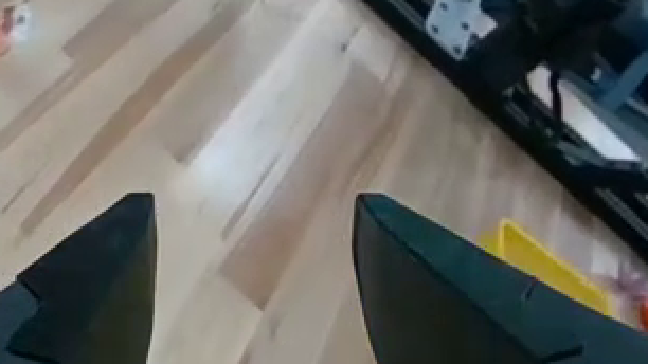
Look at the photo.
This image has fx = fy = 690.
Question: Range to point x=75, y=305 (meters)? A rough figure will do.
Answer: 0.07 m from the camera.

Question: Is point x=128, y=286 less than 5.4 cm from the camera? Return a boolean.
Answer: false

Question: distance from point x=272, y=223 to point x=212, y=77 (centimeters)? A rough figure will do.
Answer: Approximately 12 cm.

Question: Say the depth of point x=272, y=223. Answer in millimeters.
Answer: I'd estimate 465 mm.

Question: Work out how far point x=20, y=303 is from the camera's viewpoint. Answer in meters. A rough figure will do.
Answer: 0.07 m, roughly.

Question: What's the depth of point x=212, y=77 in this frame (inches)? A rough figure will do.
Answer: Roughly 20 in.

